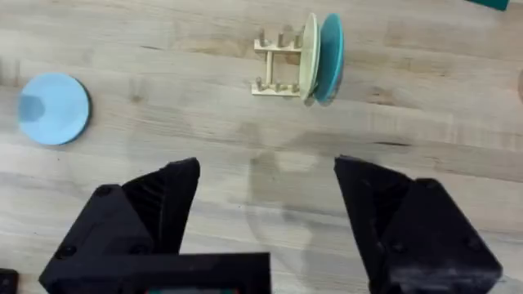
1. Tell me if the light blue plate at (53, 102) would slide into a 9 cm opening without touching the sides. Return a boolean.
false
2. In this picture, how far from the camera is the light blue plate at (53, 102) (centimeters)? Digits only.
47.2
